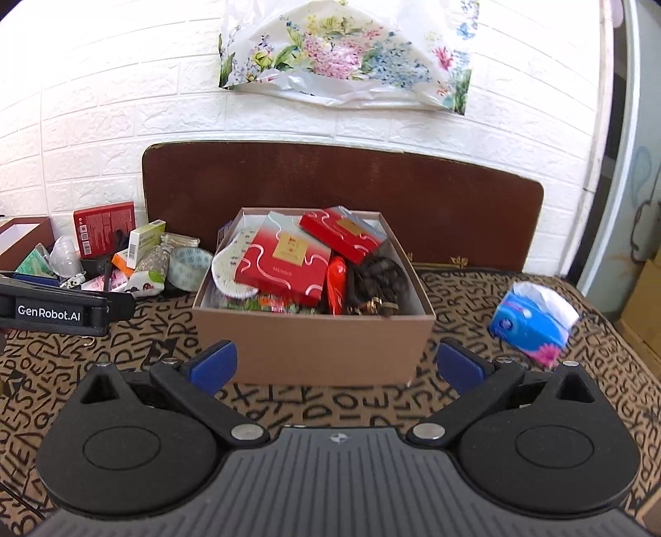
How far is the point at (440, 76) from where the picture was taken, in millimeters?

430 mm.

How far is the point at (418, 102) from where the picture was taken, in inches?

19.3 in.

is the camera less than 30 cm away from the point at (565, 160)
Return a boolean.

False

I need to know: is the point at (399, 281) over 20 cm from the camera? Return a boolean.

True

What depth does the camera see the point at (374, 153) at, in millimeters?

528 mm.

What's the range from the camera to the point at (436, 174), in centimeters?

55.4 cm.

